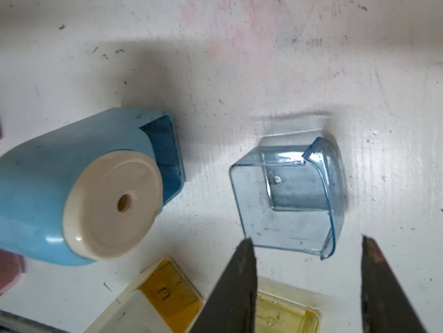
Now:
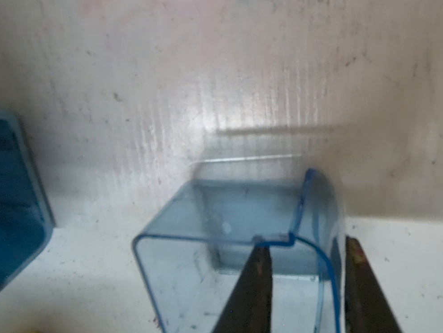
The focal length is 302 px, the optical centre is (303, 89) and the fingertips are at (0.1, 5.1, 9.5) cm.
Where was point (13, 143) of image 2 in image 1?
[170, 128]
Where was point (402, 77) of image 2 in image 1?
[364, 81]
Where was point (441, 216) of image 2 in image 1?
[402, 168]
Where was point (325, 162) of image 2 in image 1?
[327, 133]
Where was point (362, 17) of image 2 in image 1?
[339, 51]
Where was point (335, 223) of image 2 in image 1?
[336, 170]
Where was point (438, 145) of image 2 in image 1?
[391, 120]
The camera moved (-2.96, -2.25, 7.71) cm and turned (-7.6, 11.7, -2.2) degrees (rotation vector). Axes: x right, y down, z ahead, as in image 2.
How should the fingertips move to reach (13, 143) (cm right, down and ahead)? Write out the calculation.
Match in image 1: (170, 128)
Lens distortion: small
Without the rotation = (170, 128) rotated by (7.6, -11.7, 2.2) degrees = (88, 83)
Parallax in x = 88 - 13 = 75 px
Pixels from centre = 88 - 303 = -215 px
Depth = (focal length * move right - pixels from centre * move ahead) / parallax = (302 * (-2.96) - (-215) * 7.71) / 75 = (-893.92 - (-1657.65)) / 75 = 763.73 / 75 = 10.2 cm
Right of the camera ~ -9.9 cm
Down from the camera ~ 1.7 cm
From the fingertips = (right, down, depth) - fingertips = (-9.9, 1.7, 10.2) - (0.1, 5.1, 9.5) = (-10.0, -3.4, 0.7) cm
Would the fingertips close on that exact spot? no
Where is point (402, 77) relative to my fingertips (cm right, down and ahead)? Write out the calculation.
Match in image 1: (364, 81)
Lens distortion: small
Without the rotation = (364, 81) rotated by (7.6, -11.7, 2.2) degrees = (303, 42)
Parallax in x = 303 - 402 = -99 px
Pixels from centre = 303 - 303 = 0 px
Depth = (focal length * move right - pixels from centre * move ahead) / parallax = (302 * (-2.96) - 0 * 7.71) / (-99) = (-893.92 - 0) / (-99) = -893.92 / (-99) = 9.0 cm
Right of the camera = (x - centre x) * depth / focal length = (402 - 303) * 9.0 / 302 = 3.0 cm
Down from the camera = (y - centre y) * depth / focal length = (77 - 89) * 9.0 / 302 = -0.4 cm
From the fingertips = (right, down, depth) - fingertips = (3.0, -0.4, 9.0) - (0.1, 5.1, 9.5) = (2.9, -5.5, -0.5) cm
Would the fingertips close on that exact spot? no
